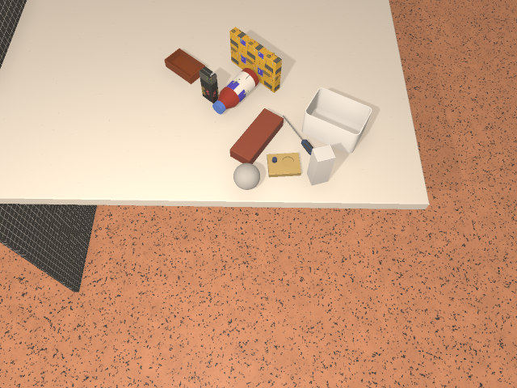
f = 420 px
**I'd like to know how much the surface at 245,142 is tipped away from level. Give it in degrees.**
0

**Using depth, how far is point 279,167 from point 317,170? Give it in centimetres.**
9.7

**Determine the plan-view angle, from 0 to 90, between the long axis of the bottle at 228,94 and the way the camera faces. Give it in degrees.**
36

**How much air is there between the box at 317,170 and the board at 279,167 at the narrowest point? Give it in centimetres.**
1.4

